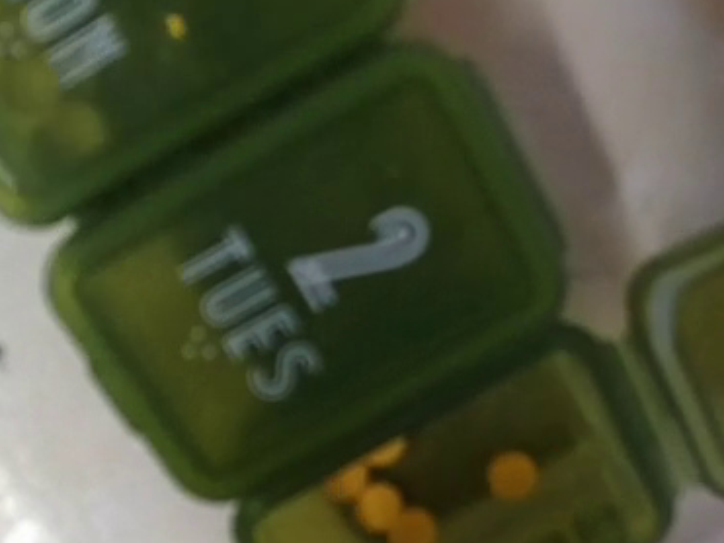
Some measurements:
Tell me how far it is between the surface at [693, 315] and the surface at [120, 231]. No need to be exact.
approx. 0.05m

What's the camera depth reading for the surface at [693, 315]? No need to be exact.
approx. 0.09m

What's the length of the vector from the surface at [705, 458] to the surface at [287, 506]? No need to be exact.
approx. 0.04m

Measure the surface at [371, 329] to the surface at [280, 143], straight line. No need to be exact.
approx. 0.02m

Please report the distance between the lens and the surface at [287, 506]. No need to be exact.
approx. 0.09m

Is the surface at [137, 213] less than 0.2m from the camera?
yes

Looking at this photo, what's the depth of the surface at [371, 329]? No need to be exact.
approx. 0.08m

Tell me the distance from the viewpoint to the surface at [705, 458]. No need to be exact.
approx. 0.10m

